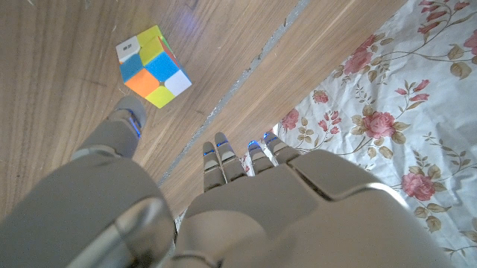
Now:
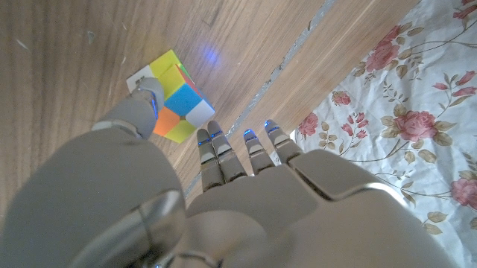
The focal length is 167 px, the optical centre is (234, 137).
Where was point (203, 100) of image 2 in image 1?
[180, 70]
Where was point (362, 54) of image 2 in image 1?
[341, 58]
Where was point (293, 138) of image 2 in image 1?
[276, 131]
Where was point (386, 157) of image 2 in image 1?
[353, 152]
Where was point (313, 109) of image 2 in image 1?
[295, 105]
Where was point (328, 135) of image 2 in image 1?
[306, 130]
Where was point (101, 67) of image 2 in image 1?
[94, 31]
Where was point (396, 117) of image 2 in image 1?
[364, 116]
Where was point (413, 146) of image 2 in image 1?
[375, 143]
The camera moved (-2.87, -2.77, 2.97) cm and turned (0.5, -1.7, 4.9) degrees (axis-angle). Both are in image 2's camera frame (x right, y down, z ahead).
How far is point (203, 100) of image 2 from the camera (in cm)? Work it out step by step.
Same point in image 1: (180, 70)
Lens distortion: small, but non-square pixels can throw off triangulation
Estimated depth ~ 14.5 cm
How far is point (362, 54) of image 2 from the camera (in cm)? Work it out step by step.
Same point in image 1: (341, 58)
Lens distortion: small, but non-square pixels can throw off triangulation
Estimated depth ~ 37.6 cm
